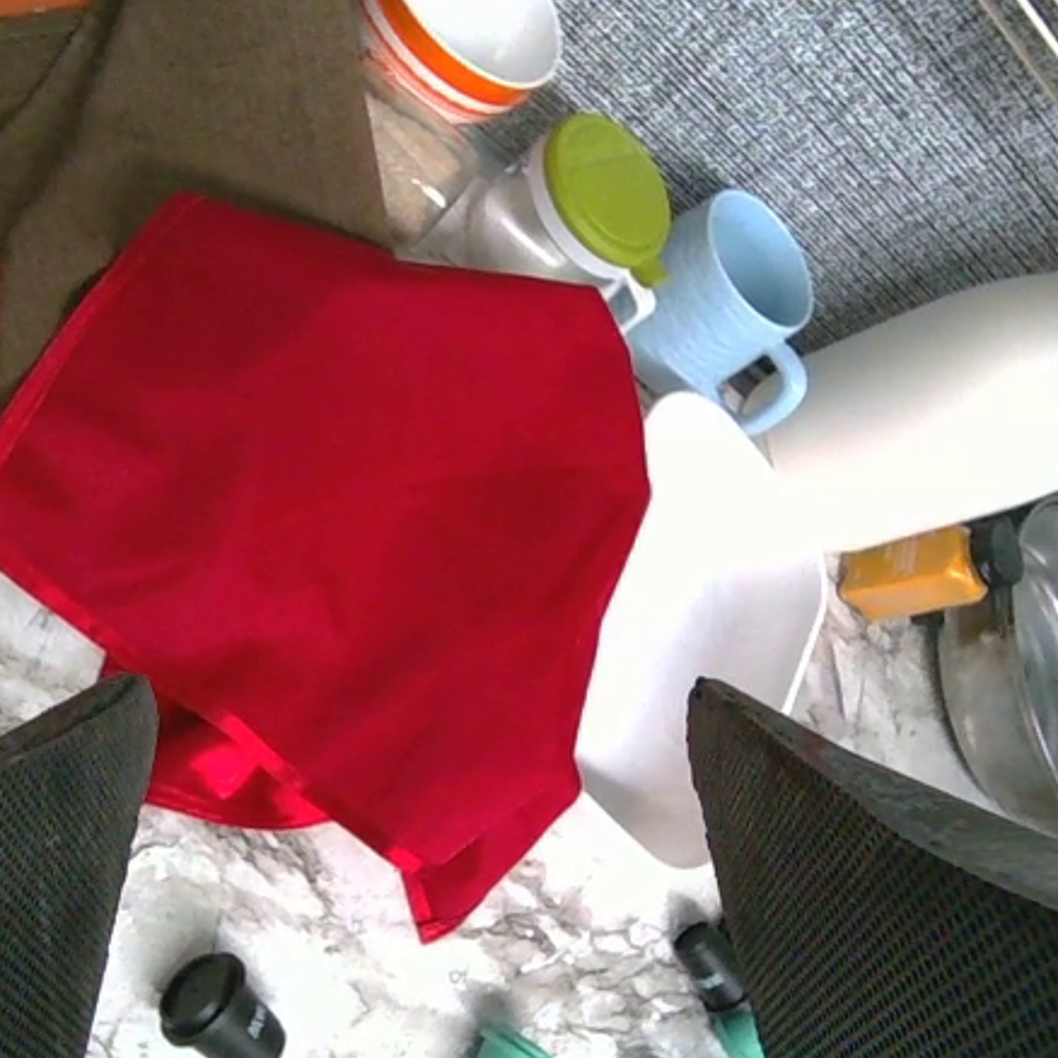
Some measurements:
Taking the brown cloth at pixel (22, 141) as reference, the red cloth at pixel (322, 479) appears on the right side in the photo.
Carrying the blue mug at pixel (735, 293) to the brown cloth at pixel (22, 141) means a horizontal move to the left in the frame.
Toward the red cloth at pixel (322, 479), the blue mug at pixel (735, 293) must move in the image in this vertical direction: down.
